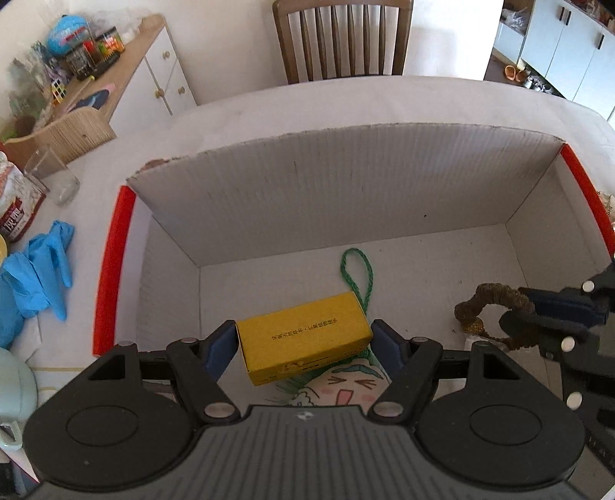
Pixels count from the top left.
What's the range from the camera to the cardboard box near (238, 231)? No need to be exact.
roughly 19cm
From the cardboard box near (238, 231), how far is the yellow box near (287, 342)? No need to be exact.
roughly 9cm
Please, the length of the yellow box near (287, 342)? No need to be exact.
roughly 7cm
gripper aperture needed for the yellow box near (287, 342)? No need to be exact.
roughly 3cm
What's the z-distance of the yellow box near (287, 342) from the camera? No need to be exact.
roughly 14cm
